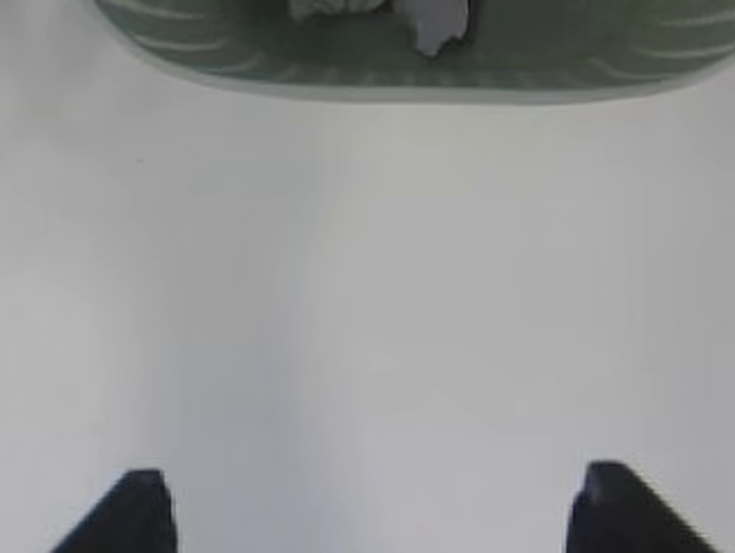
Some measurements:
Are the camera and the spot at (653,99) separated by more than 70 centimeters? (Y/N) N
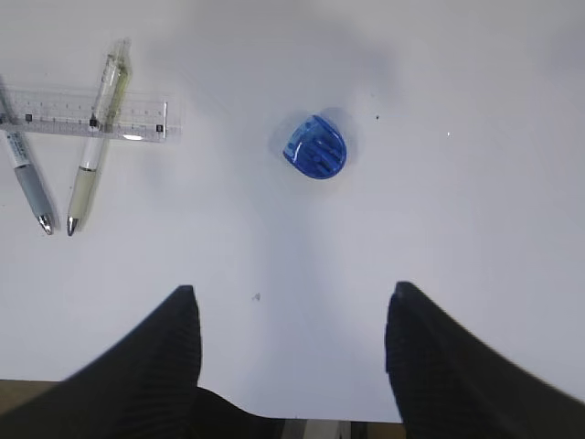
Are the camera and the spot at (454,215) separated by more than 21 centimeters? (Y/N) Y
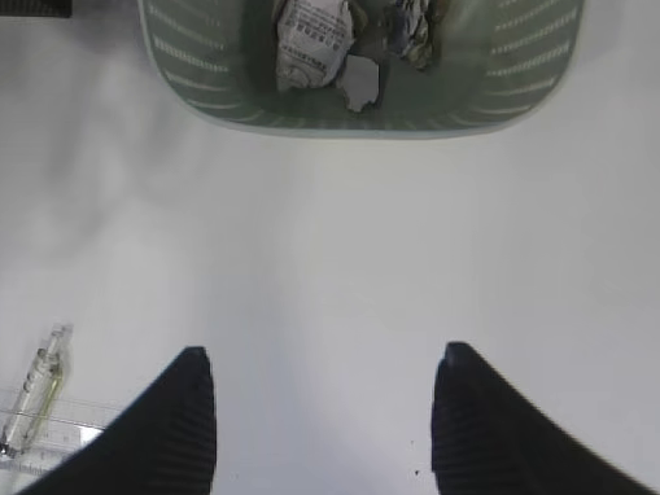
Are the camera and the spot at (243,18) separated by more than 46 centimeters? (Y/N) N
